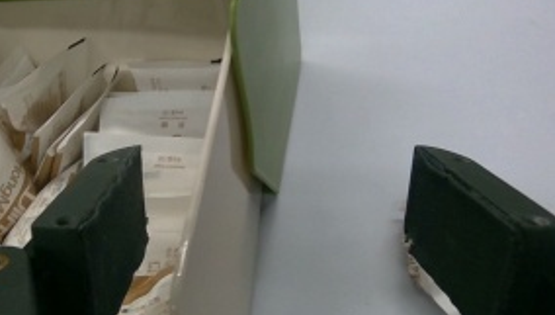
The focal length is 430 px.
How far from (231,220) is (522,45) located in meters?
0.251

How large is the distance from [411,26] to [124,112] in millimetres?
229

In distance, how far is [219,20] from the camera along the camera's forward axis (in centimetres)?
17.6

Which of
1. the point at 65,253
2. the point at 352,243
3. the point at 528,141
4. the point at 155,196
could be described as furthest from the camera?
the point at 528,141

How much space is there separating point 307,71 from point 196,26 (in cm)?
13.6

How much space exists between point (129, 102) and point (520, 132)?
8.51 inches

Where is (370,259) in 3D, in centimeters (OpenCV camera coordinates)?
(4.5, 5.0, 21.5)

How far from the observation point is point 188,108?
194 mm

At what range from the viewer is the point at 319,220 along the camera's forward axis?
231 millimetres

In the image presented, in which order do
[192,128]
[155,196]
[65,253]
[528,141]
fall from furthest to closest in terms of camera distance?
[528,141]
[192,128]
[155,196]
[65,253]

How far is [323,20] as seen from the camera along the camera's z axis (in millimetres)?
338

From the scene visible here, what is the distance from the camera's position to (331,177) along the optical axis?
24.7cm

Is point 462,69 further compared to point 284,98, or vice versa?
point 462,69

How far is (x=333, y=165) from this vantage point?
0.828 ft

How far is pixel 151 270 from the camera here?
153mm

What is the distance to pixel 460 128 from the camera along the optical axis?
0.260 meters

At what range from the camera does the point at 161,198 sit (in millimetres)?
159

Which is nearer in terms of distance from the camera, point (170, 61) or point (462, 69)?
point (170, 61)

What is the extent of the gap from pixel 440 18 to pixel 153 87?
23.1 cm

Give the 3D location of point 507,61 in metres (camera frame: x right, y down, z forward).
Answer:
(0.150, -0.063, 0.290)

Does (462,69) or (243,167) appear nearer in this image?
(243,167)

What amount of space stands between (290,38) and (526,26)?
0.177 meters

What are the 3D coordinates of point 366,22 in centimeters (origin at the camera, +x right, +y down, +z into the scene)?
(6.8, -10.4, 33.1)
